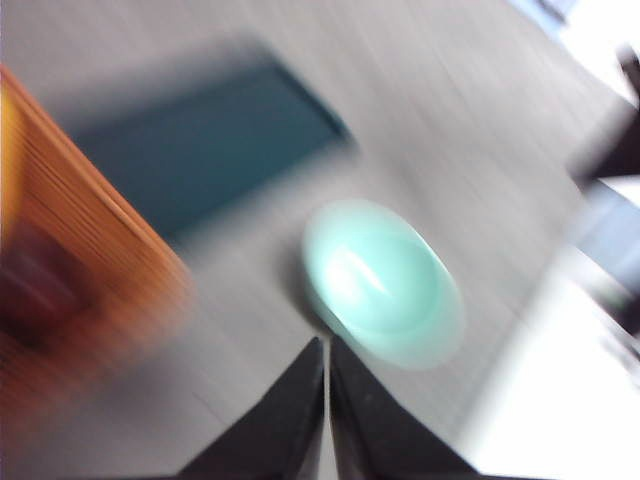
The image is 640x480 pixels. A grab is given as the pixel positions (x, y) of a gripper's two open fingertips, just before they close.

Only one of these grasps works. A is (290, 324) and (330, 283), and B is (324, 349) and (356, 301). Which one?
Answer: B

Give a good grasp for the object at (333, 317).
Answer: [[312, 305], [364, 340]]

